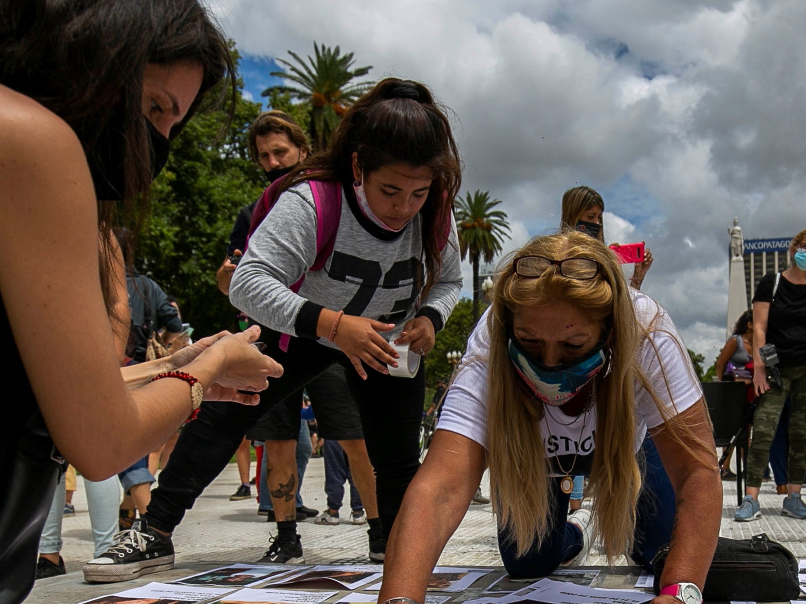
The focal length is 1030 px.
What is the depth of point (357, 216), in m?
1.748
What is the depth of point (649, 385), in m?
1.420
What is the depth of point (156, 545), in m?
1.953
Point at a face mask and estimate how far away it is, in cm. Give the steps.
Pixel: (557, 375)
Opposite edges: (514, 366), (597, 375)
Size in the image = sqrt((597 - 514)^2 + (375 - 366)^2) = 83 px
Physical size: about 11.1 cm
Distance from the camera = focal length * physical size / size in the image = 1030 * 11.1 / 83 = 137.7 cm
